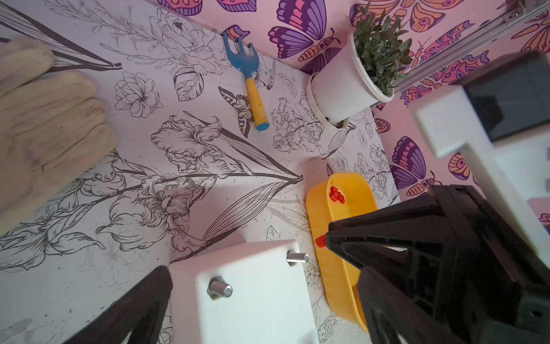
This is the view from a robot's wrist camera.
Query: What is the separation between the fingertips and the small rake near (248, 77)? I need it in m.
Result: 0.359 metres.
